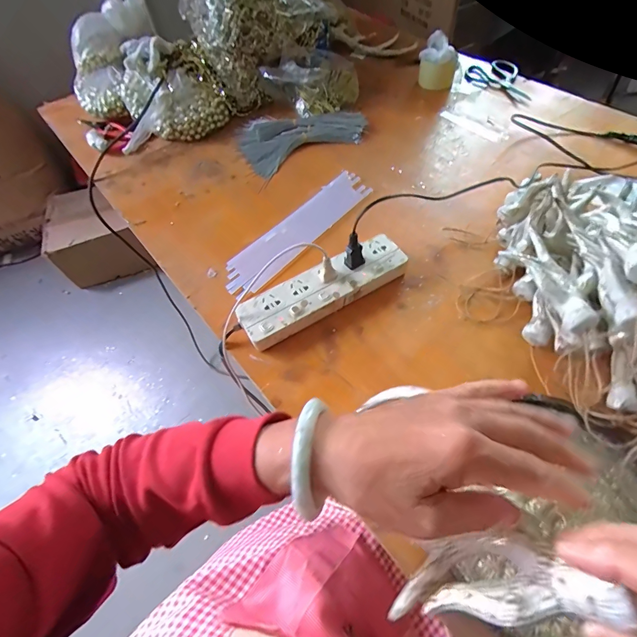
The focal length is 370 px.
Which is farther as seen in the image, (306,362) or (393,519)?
(306,362)

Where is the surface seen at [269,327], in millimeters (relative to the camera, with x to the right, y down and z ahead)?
(-65, 12, 491)

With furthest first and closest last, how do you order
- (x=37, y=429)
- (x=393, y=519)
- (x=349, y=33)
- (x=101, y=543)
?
1. (x=37, y=429)
2. (x=349, y=33)
3. (x=101, y=543)
4. (x=393, y=519)

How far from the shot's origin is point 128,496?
0.252 m

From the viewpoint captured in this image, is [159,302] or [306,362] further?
[159,302]

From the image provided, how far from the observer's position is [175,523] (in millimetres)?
259

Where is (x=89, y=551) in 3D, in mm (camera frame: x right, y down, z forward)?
(-150, 152, 244)

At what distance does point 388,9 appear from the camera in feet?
4.439

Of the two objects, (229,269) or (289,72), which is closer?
(229,269)

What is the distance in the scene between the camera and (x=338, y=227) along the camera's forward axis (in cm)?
64.0

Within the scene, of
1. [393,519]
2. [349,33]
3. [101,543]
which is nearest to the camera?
[393,519]

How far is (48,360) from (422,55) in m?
1.512

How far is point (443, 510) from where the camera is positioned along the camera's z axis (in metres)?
0.190

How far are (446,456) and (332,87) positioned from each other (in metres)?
0.864

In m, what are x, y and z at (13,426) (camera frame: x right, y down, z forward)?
(-0.968, 0.342, 1.183)

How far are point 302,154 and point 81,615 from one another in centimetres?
73.9

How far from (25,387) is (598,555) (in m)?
1.560

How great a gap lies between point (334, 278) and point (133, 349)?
1112 mm

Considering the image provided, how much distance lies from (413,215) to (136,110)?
64.0cm

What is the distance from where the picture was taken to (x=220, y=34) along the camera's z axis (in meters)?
0.782

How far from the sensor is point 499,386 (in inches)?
9.58

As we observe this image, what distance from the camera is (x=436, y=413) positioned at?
203 mm

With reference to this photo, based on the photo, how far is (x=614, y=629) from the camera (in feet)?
0.523
